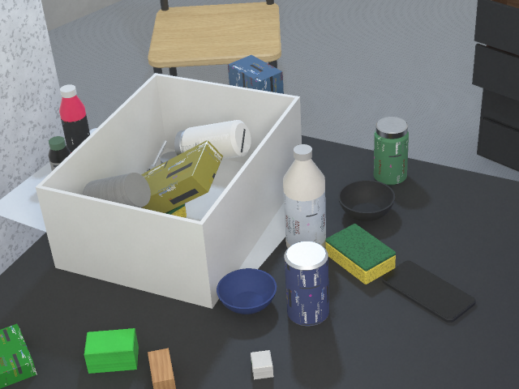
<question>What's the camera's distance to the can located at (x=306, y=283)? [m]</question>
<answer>In this image, the depth of the can located at (x=306, y=283) is roughly 1.36 m.</answer>
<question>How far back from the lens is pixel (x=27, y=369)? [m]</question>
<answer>Pixel (x=27, y=369) appears at a camera distance of 1.35 m.</answer>
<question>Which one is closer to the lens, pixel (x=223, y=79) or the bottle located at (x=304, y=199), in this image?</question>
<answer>Of the two, pixel (x=223, y=79) and the bottle located at (x=304, y=199), the one nearest the camera is the bottle located at (x=304, y=199).</answer>
